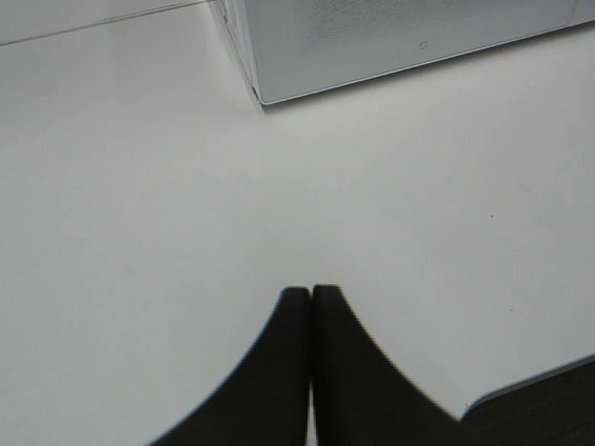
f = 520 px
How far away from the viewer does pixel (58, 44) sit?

around 639 millimetres

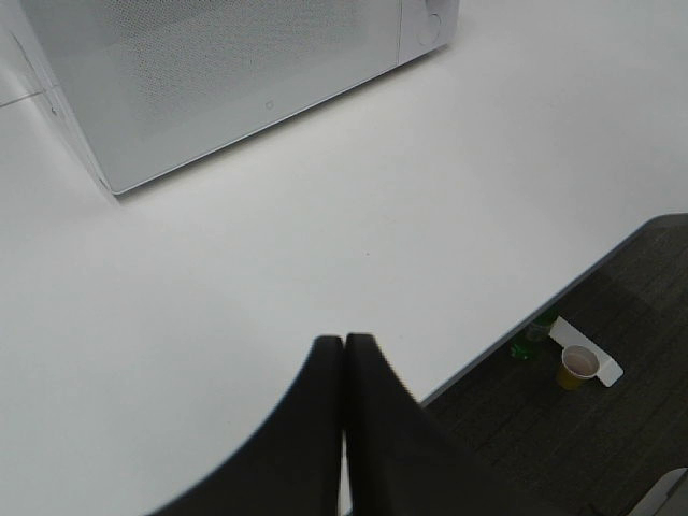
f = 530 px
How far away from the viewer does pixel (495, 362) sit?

around 1209 millimetres

